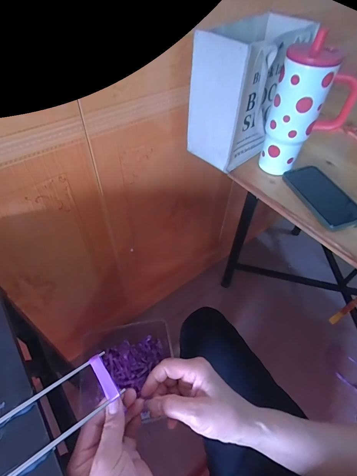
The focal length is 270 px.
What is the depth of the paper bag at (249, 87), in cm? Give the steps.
Edges: (273, 12), (202, 159)
Physical span: about 33.1 cm
Span in the image = sqrt((273 - 202)^2 + (159 - 12)^2) = 163 px
Distance = focal length * physical span / span in the image = 270 * 33.1 / 163 = 54.8 cm
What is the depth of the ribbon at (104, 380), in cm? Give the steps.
Edges: (95, 355), (113, 400)
Physical span: about 5.2 cm
Span in the image = sqrt((113 - 95)^2 + (400 - 355)^2) = 48 px
Distance = focal length * physical span / span in the image = 270 * 5.2 / 48 = 29.2 cm
